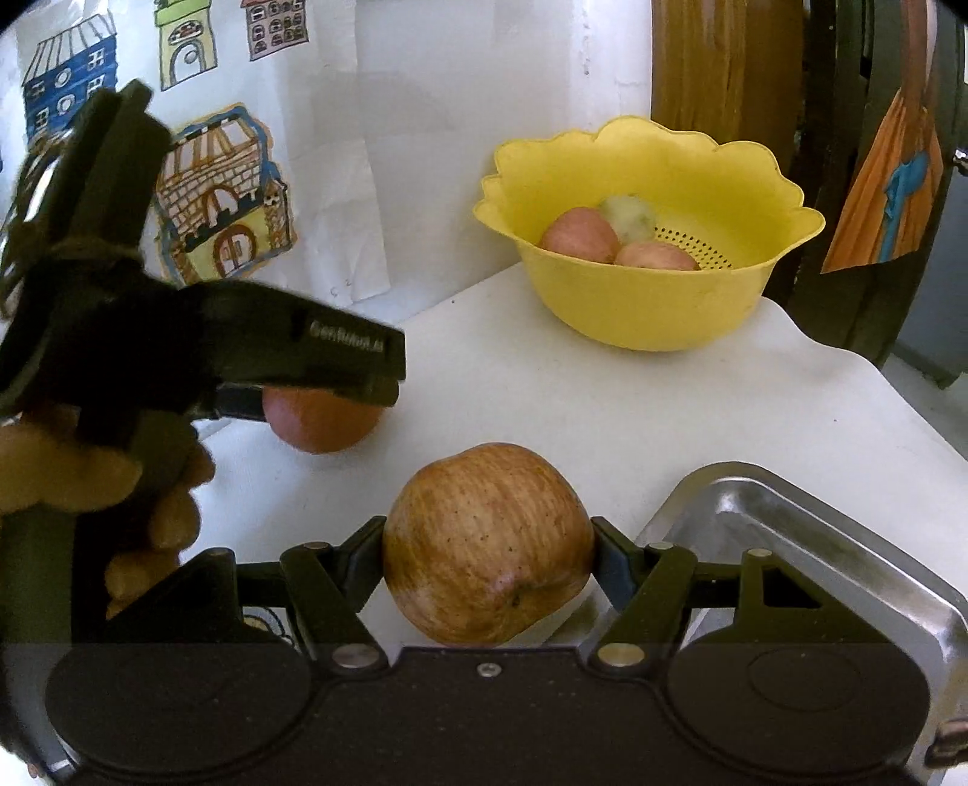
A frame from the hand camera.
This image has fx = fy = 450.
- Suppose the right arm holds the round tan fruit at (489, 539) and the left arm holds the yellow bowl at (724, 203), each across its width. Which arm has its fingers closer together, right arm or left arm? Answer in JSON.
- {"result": "right arm"}
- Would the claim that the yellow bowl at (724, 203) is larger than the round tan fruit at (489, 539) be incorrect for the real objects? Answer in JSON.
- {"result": "no"}
